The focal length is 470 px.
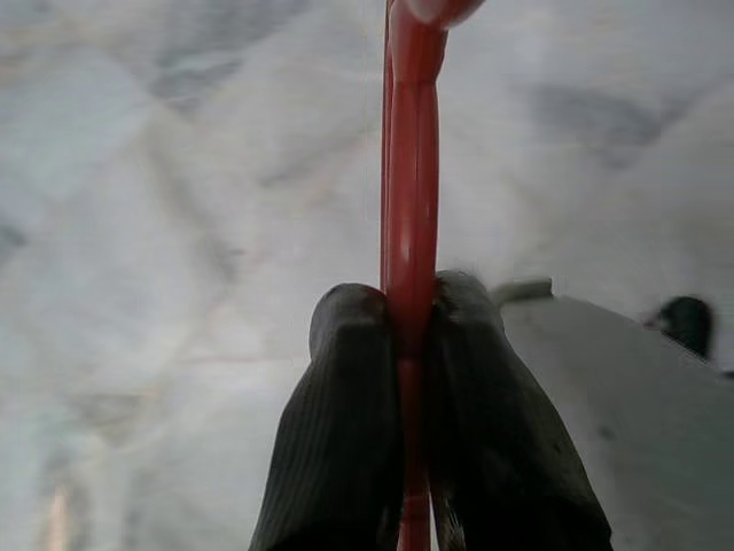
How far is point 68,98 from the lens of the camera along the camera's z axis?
2.505ft

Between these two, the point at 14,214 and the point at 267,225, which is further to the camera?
the point at 14,214

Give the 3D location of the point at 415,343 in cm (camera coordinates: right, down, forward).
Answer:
(0.7, 1.2, 7.9)

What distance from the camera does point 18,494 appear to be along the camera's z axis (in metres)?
0.79

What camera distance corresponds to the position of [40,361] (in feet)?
2.54

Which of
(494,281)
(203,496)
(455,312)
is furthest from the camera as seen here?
(203,496)

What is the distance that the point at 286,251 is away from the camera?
2.056ft

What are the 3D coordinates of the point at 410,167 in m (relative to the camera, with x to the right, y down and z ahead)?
(0.006, -0.017, 0.075)

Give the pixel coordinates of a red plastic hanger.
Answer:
[411, 150]

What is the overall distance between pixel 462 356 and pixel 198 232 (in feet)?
2.20

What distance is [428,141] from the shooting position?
7.5 cm

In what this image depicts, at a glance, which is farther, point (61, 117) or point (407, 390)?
point (61, 117)

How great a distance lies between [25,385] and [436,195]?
0.95m

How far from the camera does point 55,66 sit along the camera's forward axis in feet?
2.51

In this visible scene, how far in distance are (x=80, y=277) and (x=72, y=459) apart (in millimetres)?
313

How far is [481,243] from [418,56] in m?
0.54

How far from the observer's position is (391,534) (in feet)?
0.20

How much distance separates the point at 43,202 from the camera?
0.77m
